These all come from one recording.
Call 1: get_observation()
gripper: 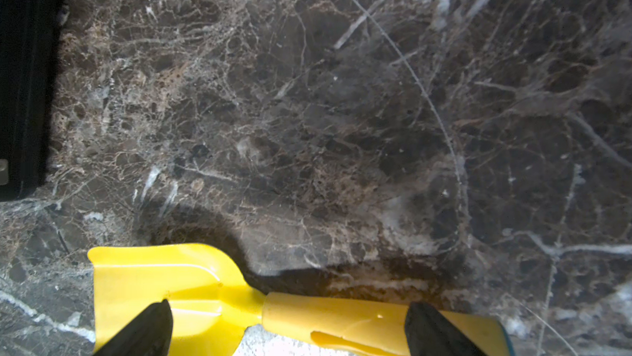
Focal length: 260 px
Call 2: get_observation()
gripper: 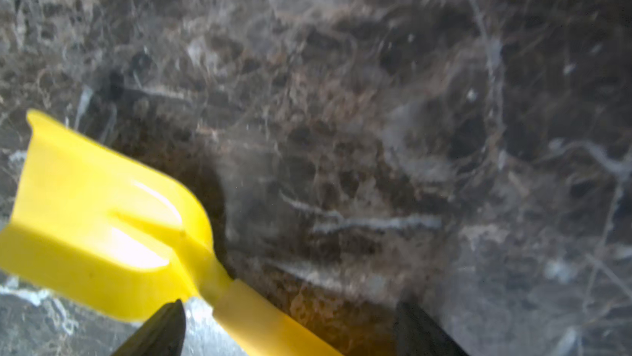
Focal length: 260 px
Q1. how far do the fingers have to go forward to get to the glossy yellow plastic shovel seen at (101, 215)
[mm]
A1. Moving straight along its axis, the tool tip reaches the level of the glossy yellow plastic shovel seen at (101, 215) after 30mm.

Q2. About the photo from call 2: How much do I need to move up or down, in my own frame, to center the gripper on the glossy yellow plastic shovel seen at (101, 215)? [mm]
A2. The TCP, moving up or down in the tool frame to center on the glossy yellow plastic shovel seen at (101, 215), needs to go 18mm up.

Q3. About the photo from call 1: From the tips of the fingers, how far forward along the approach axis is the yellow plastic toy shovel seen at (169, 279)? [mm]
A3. In the gripper's forward direction, the gap from the tips to the yellow plastic toy shovel seen at (169, 279) measures 40mm.

